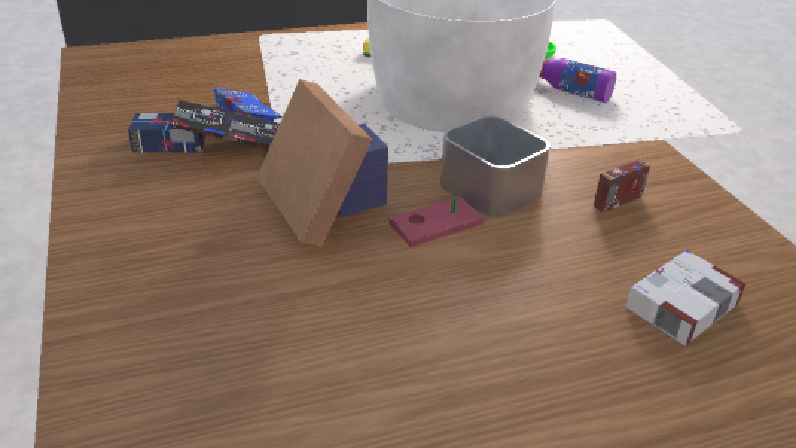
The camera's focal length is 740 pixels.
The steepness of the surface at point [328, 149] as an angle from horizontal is 63 deg.
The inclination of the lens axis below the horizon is 36 deg.
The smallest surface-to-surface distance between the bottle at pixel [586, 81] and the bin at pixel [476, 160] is 0.235m.
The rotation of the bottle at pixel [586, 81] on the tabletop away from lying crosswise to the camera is 34 deg.
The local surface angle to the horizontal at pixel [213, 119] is 16 deg.
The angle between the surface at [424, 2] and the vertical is 4 deg.
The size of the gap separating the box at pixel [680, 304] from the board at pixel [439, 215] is 0.187m.
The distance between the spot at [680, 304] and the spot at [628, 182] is 0.204m.
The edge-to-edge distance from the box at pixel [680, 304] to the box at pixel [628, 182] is 0.118m.
